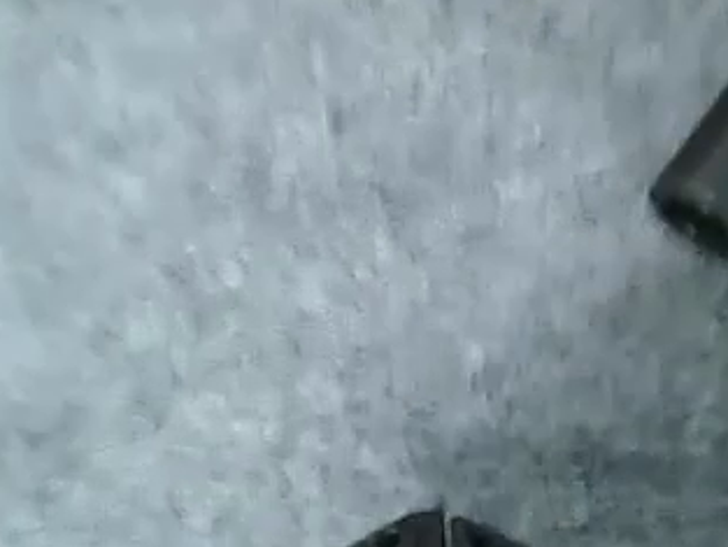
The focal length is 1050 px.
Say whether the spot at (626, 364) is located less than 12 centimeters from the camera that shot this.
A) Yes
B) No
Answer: B
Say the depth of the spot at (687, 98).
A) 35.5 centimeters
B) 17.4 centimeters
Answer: B
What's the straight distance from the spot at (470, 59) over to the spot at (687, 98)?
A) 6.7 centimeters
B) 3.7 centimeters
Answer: B
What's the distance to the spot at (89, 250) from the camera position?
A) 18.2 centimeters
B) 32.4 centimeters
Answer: A
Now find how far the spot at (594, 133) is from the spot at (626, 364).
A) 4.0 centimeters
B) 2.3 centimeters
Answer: A
